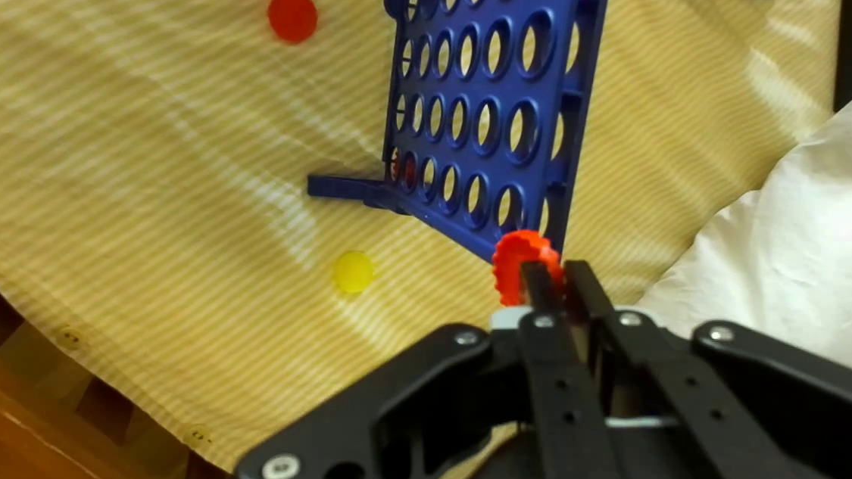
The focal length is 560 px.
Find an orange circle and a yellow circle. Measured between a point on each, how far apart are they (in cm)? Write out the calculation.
Orange circle: pixel (294, 16), depth: about 37.6 cm
Yellow circle: pixel (354, 265), depth: about 43.1 cm
Offset in the image plane: about 17.6 cm
Depth offset = 43.1 - 37.6 = 5.5 cm
Total distance = sqrt(offset in the image plane^2 + depth offset^2) = sqrt(17.6^2 + 5.5^2) = 18.4 cm
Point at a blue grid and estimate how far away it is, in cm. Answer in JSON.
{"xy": [462, 157], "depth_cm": 27.5}
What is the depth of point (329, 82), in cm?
39.6
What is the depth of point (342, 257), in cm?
42.6
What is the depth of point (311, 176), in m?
0.41
